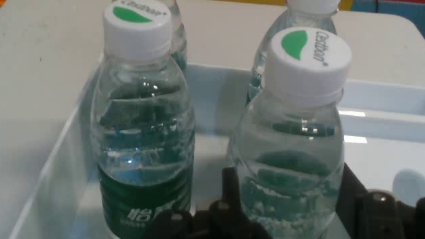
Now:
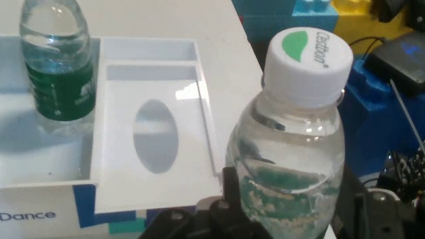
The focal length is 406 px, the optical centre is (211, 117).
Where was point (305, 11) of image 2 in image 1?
out of view
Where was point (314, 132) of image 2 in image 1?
moved
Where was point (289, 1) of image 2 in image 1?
out of view
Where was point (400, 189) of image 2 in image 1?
out of view
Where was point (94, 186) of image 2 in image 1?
out of view
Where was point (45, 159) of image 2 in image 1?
hidden
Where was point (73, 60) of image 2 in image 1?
hidden
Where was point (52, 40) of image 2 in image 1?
hidden
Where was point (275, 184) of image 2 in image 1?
moved
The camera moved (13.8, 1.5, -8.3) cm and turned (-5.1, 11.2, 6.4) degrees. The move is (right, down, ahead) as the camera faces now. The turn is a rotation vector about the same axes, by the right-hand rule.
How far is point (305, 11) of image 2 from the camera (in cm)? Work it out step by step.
In image 1: out of view, so can't triangulate
Estimated depth ≈ 119.8 cm
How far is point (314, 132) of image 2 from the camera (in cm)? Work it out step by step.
In image 1: it moved, so can't triangulate
Estimated depth ≈ 16.1 cm
